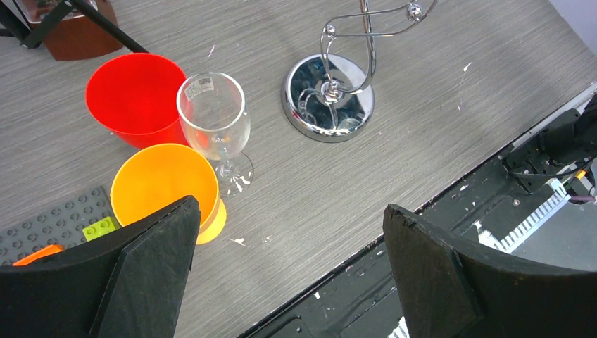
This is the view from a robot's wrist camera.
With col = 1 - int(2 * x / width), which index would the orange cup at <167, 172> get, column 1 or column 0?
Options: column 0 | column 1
column 1

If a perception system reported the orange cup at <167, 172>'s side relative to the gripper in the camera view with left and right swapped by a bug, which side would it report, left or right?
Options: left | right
right

